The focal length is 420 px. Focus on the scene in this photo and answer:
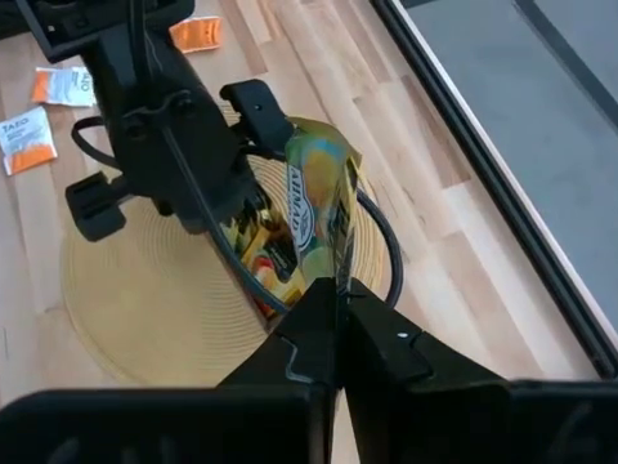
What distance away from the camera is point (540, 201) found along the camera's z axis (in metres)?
1.437

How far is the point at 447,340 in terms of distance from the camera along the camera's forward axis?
445 mm

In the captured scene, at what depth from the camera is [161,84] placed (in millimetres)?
193

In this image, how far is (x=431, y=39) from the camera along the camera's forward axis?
1.685m

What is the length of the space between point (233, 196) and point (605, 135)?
1.732m

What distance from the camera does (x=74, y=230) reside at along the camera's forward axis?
48.7 centimetres

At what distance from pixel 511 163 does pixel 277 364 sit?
5.317 ft

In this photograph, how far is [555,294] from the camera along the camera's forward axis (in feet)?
1.497

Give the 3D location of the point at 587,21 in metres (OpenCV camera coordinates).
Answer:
(1.158, -0.874, 1.727)

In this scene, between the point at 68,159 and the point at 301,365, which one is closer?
the point at 301,365

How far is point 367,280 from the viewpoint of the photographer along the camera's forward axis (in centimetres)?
46.6

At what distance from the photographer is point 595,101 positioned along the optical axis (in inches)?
62.51

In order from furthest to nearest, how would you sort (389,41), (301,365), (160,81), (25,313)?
(389,41)
(25,313)
(160,81)
(301,365)

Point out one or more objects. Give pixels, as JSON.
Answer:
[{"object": "tea sachet", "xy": [325, 174]}]

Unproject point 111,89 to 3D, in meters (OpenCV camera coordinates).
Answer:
(-0.096, -0.069, 0.199)

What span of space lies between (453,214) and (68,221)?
17.98 inches

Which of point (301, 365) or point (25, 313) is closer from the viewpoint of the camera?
point (301, 365)

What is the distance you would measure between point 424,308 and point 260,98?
27.8 cm
